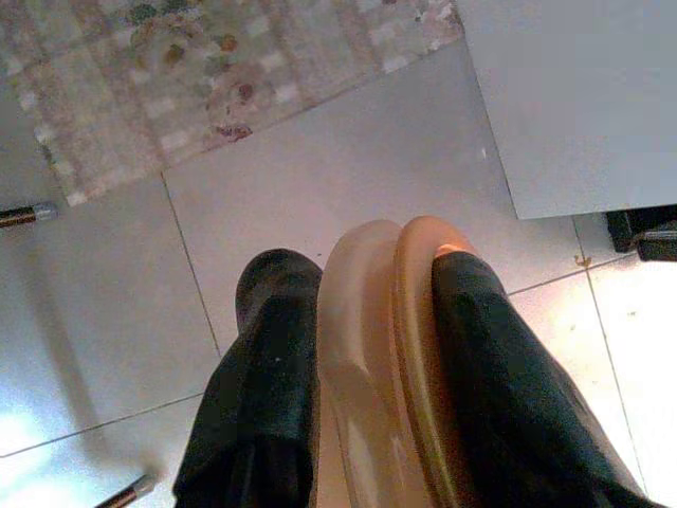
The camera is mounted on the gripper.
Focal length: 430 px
Camera distance of the surface at [30, 133]? 593 mm
Tell me the distance from the camera to the surface at [129, 131]. 606 mm
Depth comparison between the orange plastic container seen at [380, 316] and the surface at [131, 162]: which is farther? the surface at [131, 162]
Estimate how far the surface at [131, 162] lies from the orange plastic container seen at [380, 316] in the physical scene. 636 mm
